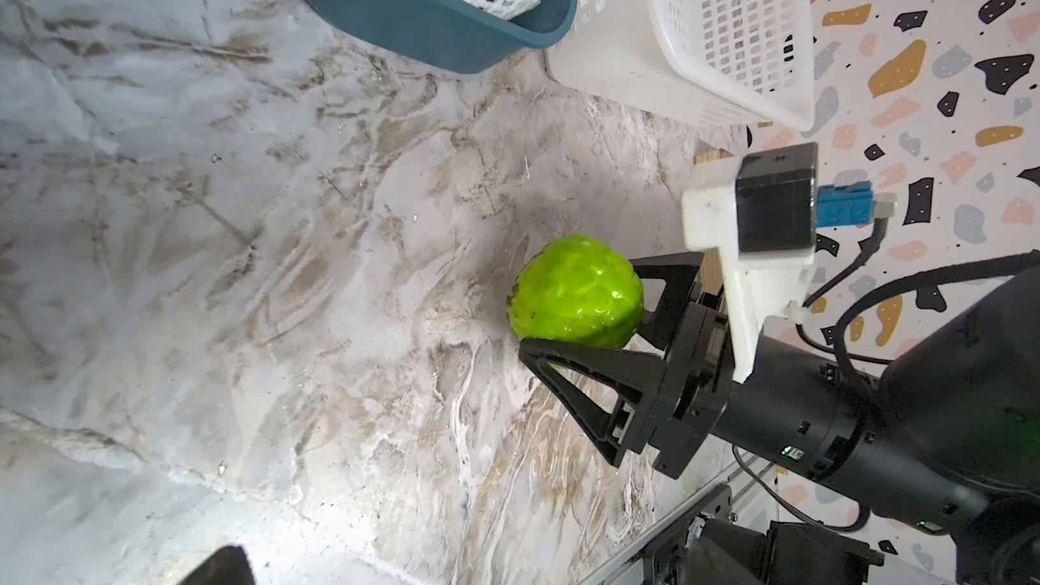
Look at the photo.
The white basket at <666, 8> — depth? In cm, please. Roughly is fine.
It's 23 centimeters away.

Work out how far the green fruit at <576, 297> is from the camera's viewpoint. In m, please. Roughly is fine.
That's 0.23 meters.

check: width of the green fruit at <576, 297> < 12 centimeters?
yes

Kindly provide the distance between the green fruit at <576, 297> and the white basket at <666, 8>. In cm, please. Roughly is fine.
approx 15 centimeters

